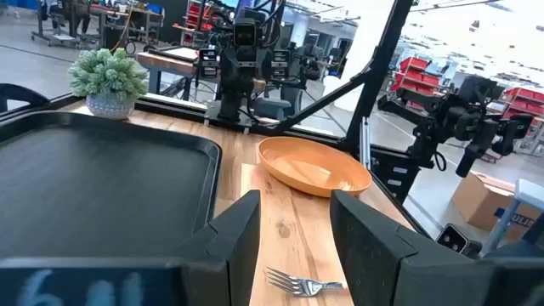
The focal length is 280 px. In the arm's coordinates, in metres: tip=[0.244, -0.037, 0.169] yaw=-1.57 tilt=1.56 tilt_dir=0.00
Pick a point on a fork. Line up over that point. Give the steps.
Fork: at (303, 287)
Spot straight below the gripper: below the picture
Offset right in the picture ≈ 0.065 m
Offset up in the picture ≈ 0.143 m
Picture right, in the arm's axes = (cos(yaw), sin(yaw)) = (cos(-1.57), sin(-1.57)) = (0.001, -1.000)
Picture up, in the arm's axes = (-sin(yaw), cos(yaw)) = (1.000, 0.001)
Move = offset right × picture right + offset up × picture up = 0.065 × (0.001, -1.000) + 0.143 × (1.000, 0.001) = (0.143, -0.065) m
New position = tip + move = (0.244, -0.037) + (0.143, -0.065) = (0.387, -0.102) m
Distance to move = √(0.143² + (-0.065)²) = 0.157 m
Lined up to begin with (within 0.02 m)? 0.157 ≥ 0.02, so no
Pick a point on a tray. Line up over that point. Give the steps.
Tray: at (108, 181)
Spot straight below the gripper: below the picture
Offset right in the picture ≈ -0.221 m
Offset up in the picture ≈ 0.266 m
Picture right, in the arm's axes = (cos(yaw), sin(yaw)) = (cos(-1.57), sin(-1.57)) = (0.001, -1.000)
Picture up, in the arm's axes = (-sin(yaw), cos(yaw)) = (1.000, 0.001)
Move = offset right × picture right + offset up × picture up = -0.221 × (0.001, -1.000) + 0.266 × (1.000, 0.001) = (0.266, 0.221) m
New position = tip + move = (0.244, -0.037) + (0.266, 0.221) = (0.510, 0.184) m
Distance to move = √(0.266² + 0.221²) = 0.346 m
Lined up to begin with (within 0.02 m)? 0.346 ≥ 0.02, so no
